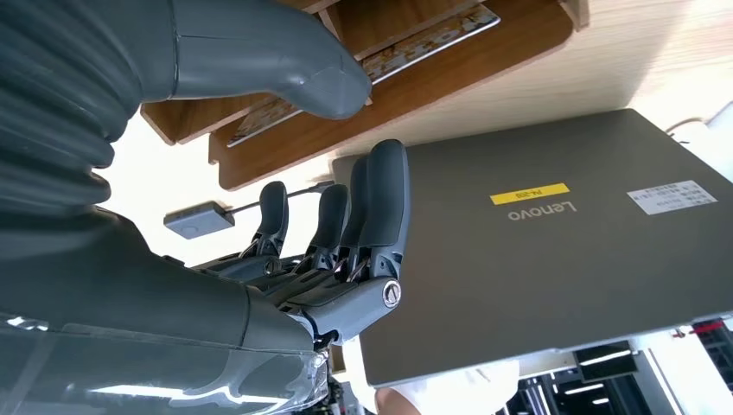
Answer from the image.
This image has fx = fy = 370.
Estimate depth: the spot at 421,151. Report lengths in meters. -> The depth is 0.403 m.
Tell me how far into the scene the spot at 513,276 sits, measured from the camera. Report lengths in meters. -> It's roughly 0.281 m from the lens.
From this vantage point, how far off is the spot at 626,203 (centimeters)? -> The spot at 626,203 sits about 32.0 cm away.
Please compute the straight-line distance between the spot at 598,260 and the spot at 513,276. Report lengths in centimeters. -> The distance is about 6.7 cm.
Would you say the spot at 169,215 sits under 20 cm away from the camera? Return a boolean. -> false
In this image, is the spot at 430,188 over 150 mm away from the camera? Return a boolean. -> true
